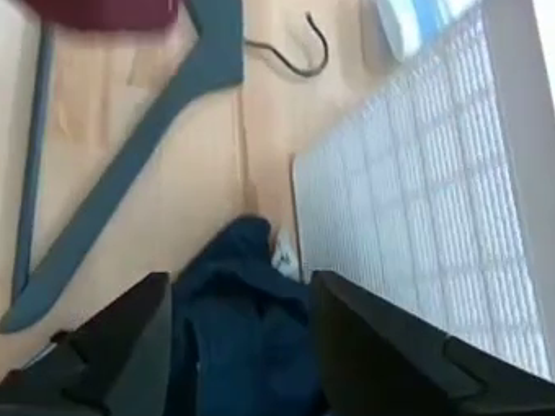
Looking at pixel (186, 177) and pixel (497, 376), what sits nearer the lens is pixel (497, 376).
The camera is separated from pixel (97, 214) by 33 cm.
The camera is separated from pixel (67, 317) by 31 cm.
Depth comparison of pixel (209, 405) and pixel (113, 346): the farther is pixel (209, 405).
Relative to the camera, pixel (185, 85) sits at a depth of 38 cm.
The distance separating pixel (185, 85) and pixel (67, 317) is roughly 18 cm.
